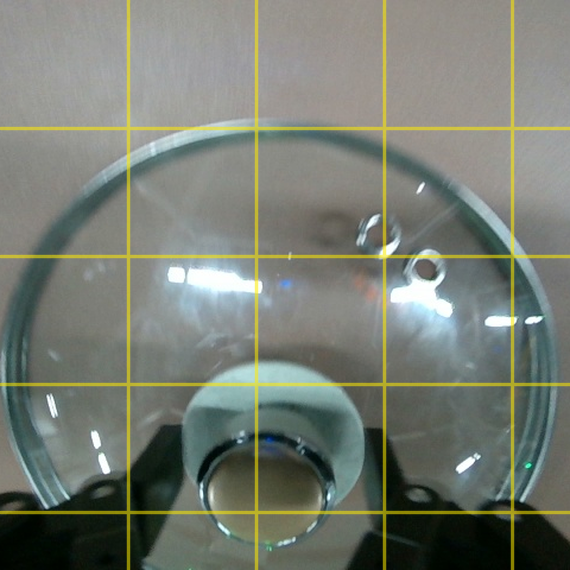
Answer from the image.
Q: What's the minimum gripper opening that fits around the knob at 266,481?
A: 5.9 centimeters
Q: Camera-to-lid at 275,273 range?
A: 19.4 centimeters
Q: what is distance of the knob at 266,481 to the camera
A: 14.1 centimeters
